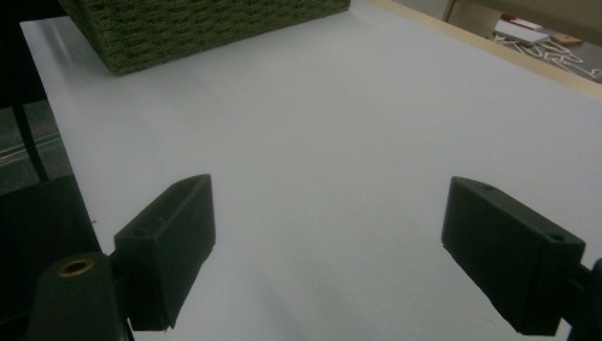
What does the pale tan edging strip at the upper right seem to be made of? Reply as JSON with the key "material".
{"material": "wood"}

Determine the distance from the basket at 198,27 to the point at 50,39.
21.0 centimeters or so.

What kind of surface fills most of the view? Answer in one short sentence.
Most of the view is a smooth, plain white tabletop.

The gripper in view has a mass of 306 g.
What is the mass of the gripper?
306 g

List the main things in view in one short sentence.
There is a green woven basket, a white table, two dark gripper fingers and some pale hangers in the background.

